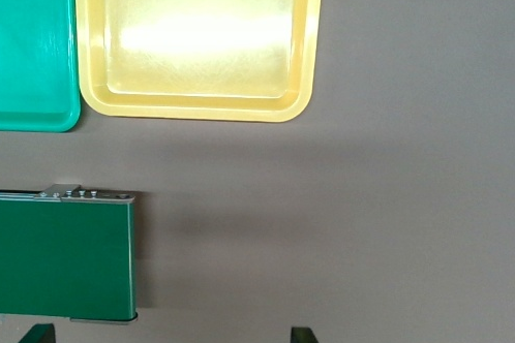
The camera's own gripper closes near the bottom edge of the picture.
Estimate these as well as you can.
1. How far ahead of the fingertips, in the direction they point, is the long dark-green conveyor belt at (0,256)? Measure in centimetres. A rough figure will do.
approximately 31 centimetres
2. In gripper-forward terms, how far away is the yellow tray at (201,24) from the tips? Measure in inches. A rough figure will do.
approximately 13 inches
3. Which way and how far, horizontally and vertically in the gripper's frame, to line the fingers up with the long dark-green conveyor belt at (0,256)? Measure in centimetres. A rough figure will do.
23 centimetres to the left and 6 centimetres down
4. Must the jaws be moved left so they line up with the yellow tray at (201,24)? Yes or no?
no
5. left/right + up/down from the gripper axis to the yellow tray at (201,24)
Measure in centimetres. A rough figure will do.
1 centimetre to the right and 22 centimetres up
